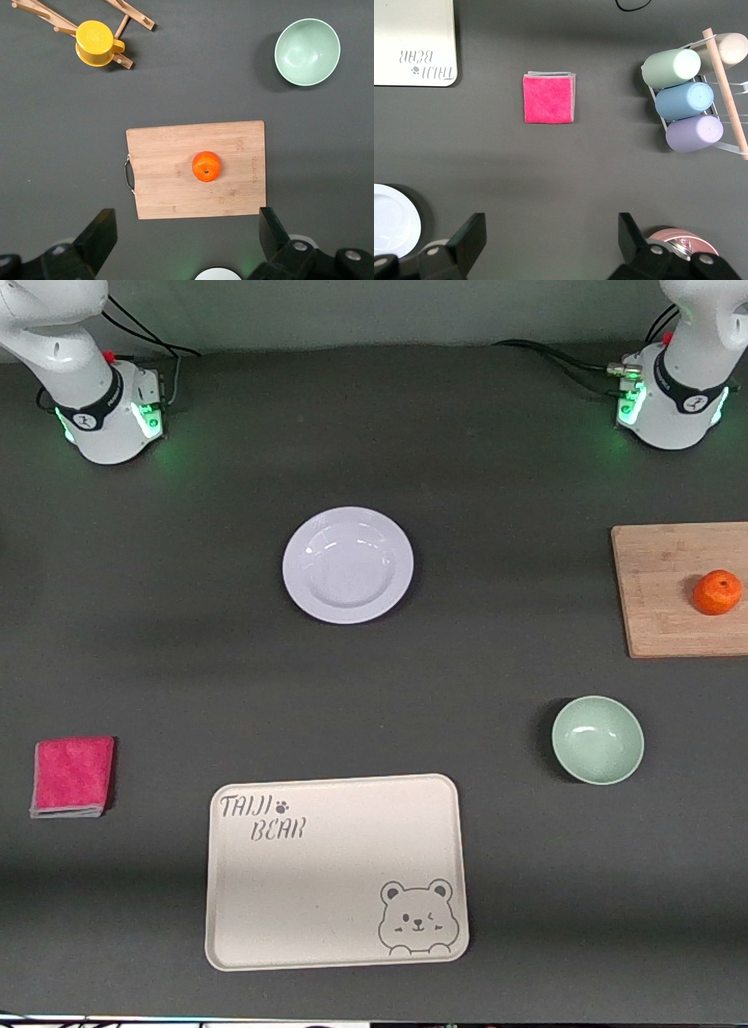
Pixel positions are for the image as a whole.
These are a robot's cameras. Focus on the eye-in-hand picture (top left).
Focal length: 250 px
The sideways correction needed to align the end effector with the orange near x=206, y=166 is 1.4 cm to the right.
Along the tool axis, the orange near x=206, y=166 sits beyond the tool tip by 37.9 cm.
